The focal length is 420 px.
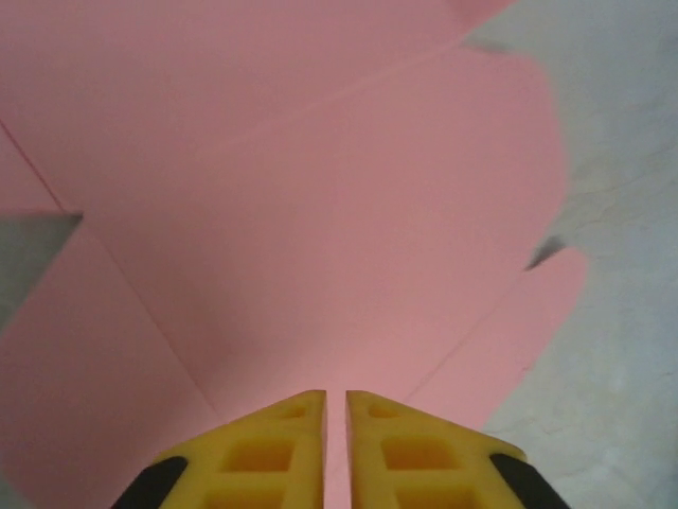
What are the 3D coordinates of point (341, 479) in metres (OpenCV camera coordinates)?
(0.003, 0.073, 0.135)

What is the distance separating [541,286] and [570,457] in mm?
97

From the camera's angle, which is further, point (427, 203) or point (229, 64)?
point (427, 203)

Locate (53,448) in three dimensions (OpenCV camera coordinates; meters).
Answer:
(-0.062, 0.043, 0.091)

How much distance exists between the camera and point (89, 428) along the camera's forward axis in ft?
0.312

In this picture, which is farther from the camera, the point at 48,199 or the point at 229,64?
the point at 229,64

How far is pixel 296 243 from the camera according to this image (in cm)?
12.4

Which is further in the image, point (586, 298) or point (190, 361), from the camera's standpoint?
point (586, 298)

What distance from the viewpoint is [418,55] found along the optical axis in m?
0.150

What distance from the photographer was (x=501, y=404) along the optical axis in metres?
0.182

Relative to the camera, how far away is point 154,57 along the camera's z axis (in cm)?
10.1

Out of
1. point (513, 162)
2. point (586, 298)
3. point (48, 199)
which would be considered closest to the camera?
point (48, 199)

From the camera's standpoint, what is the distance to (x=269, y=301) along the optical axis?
119 millimetres

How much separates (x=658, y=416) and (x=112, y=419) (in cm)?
33.7

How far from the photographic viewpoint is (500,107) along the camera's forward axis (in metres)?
0.177

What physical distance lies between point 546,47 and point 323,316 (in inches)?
6.75

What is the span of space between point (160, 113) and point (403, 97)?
83mm

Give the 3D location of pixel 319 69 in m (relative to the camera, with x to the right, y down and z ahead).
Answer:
(-0.004, -0.057, 0.127)

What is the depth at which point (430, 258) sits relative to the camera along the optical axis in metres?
0.155

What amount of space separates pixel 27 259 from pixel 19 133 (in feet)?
0.088

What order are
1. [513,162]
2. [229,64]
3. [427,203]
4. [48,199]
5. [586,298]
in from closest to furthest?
1. [48,199]
2. [229,64]
3. [427,203]
4. [513,162]
5. [586,298]

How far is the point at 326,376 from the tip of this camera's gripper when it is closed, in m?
0.038

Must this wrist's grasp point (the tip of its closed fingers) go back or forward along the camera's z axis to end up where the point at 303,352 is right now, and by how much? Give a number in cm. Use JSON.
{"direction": "forward", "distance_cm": 3.3}

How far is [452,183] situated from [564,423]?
14.4 cm

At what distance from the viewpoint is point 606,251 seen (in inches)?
9.18

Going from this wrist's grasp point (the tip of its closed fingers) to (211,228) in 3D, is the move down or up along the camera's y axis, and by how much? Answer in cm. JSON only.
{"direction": "up", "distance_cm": 4.2}

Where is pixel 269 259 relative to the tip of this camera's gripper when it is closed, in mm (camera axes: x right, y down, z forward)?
(-19, -34, 26)
